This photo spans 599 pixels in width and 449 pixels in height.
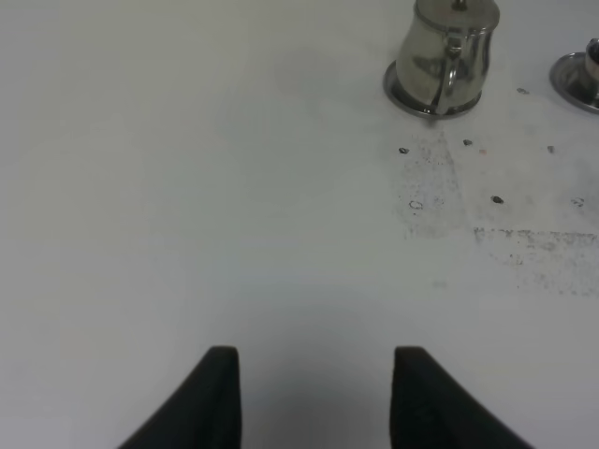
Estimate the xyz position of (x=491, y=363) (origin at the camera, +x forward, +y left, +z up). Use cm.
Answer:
(38.4, -13.0, -9.5)

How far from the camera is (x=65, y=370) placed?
373 millimetres

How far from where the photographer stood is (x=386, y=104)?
20.99 inches

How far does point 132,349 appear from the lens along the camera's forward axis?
0.383 metres

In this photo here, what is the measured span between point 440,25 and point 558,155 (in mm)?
153

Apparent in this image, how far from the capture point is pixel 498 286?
1.375ft

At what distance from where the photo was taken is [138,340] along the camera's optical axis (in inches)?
15.23

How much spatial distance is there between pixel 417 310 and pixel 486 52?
0.818 feet

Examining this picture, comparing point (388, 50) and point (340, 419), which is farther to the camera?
point (388, 50)

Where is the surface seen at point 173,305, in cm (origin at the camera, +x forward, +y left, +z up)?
(40.3, 8.8, -5.9)

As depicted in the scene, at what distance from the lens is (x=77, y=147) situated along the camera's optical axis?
48.9 cm

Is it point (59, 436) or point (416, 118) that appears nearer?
point (59, 436)

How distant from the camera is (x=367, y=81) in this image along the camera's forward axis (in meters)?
0.551

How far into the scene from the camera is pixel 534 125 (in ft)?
1.721

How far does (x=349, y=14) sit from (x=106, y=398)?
454mm

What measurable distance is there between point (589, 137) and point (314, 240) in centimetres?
27.7

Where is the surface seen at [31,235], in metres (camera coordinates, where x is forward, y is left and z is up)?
(0.434, 0.201, -0.010)

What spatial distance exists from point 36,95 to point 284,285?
30.2cm

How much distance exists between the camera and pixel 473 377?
0.378 m

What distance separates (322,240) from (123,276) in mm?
150
